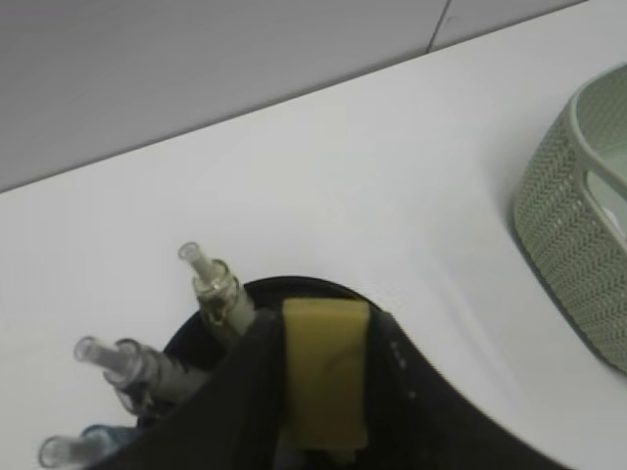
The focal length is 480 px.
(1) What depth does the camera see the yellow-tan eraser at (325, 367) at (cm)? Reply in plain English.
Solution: Looks like 10.6 cm.
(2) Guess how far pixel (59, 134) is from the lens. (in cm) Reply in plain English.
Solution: Roughly 24.8 cm from the viewpoint.
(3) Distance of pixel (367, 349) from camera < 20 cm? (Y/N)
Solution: Y
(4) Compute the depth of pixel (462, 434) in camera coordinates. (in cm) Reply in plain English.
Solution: 6.9 cm, roughly.
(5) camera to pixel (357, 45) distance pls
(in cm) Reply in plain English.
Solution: I'd say 30.2 cm.
